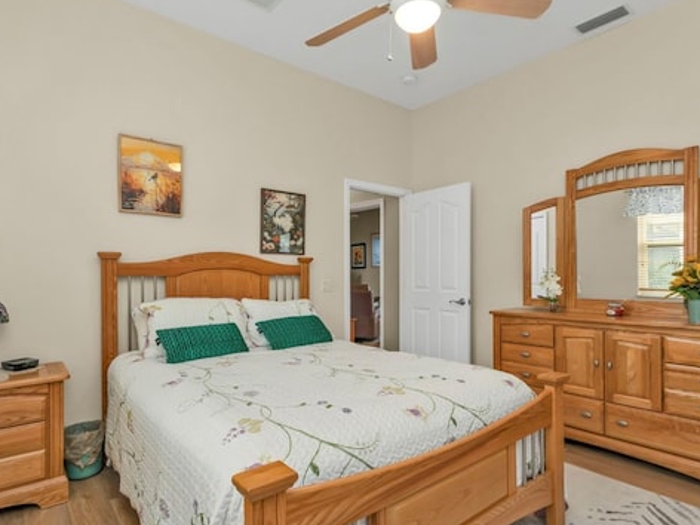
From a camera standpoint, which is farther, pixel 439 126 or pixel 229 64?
pixel 439 126

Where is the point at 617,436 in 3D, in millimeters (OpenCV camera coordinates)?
(1716, 1126, 2802)

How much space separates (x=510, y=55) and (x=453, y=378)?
2.97 m

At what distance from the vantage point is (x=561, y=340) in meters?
3.10

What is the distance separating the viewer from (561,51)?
3674 millimetres

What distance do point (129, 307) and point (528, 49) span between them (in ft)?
12.0

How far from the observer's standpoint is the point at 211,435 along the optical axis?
53.9 inches

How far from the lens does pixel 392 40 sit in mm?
3486

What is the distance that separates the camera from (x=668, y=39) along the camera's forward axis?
312 cm

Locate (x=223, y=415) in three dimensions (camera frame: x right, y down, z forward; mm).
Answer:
(-450, 544, 1493)

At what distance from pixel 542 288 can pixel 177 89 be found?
3.18 meters

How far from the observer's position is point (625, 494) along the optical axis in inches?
92.7

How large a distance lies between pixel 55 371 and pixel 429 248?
10.9 feet

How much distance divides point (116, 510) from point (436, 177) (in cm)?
389

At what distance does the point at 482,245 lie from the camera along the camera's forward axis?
13.7 feet

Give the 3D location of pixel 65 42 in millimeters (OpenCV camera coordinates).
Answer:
(-1775, -1367, 2714)

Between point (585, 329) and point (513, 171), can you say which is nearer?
point (585, 329)

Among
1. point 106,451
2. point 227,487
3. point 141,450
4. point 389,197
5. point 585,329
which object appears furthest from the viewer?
point 389,197

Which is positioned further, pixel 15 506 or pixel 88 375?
pixel 88 375

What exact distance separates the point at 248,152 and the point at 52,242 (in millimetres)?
1570

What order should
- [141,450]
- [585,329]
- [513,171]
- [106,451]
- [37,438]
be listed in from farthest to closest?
[513,171] → [585,329] → [106,451] → [37,438] → [141,450]

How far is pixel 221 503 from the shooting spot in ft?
3.67

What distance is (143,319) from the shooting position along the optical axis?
2.66 m
